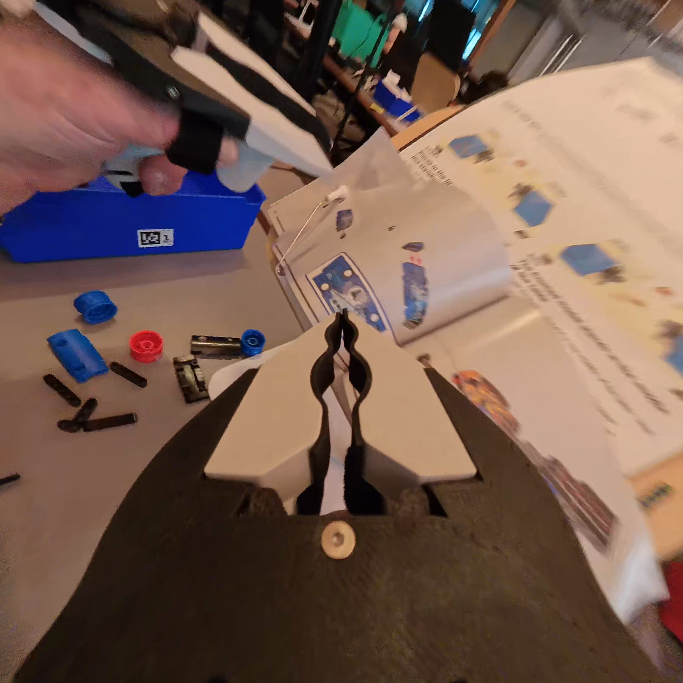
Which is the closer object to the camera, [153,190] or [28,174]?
[28,174]

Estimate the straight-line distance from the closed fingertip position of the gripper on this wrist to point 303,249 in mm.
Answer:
103

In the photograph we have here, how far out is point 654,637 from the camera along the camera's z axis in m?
1.280

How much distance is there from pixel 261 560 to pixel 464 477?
4.4 cm

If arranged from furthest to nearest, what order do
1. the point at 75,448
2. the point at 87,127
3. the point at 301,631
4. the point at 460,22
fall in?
the point at 460,22 → the point at 75,448 → the point at 87,127 → the point at 301,631

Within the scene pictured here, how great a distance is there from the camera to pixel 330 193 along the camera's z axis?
0.823 feet

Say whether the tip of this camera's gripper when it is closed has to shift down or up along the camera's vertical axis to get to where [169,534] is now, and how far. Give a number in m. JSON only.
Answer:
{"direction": "down", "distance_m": 0.051}

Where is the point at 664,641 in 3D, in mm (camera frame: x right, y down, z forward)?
(1450, 1348, 1287)

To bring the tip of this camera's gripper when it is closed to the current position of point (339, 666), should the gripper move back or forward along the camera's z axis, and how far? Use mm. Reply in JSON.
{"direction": "back", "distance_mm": 115}

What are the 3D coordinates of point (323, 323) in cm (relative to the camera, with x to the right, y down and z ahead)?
(-0.7, -0.8, 12.0)

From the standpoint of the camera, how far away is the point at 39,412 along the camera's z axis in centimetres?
25.3

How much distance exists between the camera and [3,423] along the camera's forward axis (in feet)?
0.787

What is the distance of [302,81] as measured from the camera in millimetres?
788

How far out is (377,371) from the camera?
94 mm

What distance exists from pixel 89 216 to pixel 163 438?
9.77 inches

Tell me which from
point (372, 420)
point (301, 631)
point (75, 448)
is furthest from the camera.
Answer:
point (75, 448)

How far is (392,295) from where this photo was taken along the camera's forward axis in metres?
0.185

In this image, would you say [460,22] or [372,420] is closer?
[372,420]

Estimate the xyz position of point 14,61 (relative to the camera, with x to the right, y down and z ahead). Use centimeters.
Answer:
(-15.2, -13.0, 13.3)

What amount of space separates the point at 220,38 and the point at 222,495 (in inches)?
9.75

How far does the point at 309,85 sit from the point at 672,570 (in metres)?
2.781

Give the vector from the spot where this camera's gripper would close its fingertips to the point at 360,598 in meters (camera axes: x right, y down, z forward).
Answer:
(0.002, 0.053, -0.110)

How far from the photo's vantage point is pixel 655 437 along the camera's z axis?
0.159 m

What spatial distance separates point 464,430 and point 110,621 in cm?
7.4

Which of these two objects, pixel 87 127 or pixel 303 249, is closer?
pixel 87 127

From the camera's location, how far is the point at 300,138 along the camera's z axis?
0.588 ft

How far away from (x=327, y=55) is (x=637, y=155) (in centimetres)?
261.1
